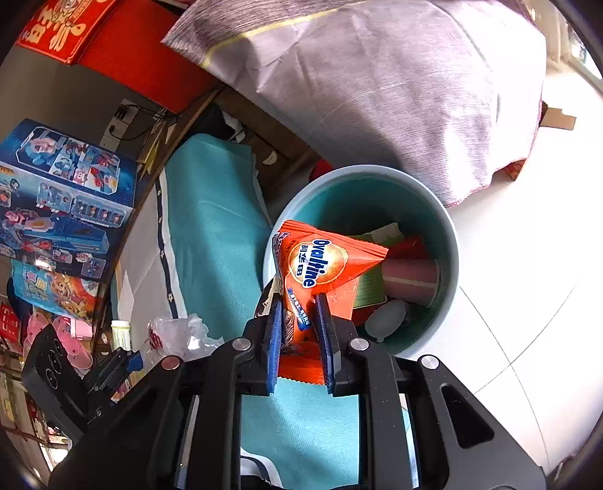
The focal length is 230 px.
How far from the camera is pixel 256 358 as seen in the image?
0.074 meters

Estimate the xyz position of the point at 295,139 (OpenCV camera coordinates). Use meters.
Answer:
(-0.008, -0.294, 0.616)

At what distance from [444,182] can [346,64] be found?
0.201 m

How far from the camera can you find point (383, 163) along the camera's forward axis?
0.837ft

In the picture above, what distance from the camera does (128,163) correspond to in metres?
0.596

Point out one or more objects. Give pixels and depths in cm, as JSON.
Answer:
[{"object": "pink cup", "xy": [411, 281], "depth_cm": 28.5}, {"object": "white bottle", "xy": [121, 332], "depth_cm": 40.8}, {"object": "green carton", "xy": [371, 287], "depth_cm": 28.4}, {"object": "orange Ovaltine wrapper", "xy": [320, 263], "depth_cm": 11.8}, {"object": "bin", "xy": [449, 233], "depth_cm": 18.9}]

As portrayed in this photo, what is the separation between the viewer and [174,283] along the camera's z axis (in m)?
0.336

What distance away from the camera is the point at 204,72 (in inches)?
16.07

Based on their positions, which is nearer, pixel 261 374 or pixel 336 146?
pixel 261 374

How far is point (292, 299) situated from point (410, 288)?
0.235 meters

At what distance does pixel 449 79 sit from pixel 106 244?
0.881m

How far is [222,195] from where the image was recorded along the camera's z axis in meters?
0.401

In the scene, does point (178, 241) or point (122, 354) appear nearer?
point (122, 354)

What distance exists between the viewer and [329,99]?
265 millimetres

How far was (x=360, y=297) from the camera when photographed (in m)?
0.278

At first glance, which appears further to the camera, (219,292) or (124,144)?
(124,144)

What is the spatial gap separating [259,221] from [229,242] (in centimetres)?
13.0

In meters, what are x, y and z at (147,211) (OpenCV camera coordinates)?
(-0.371, -0.078, 0.483)
